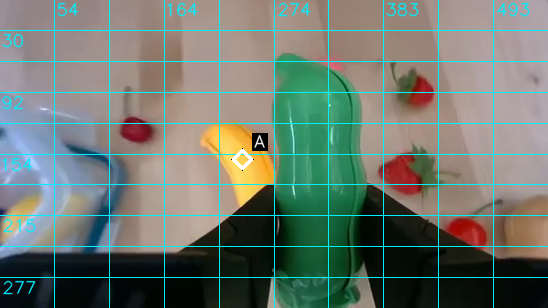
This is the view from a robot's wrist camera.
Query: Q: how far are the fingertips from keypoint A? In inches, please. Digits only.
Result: 4.9
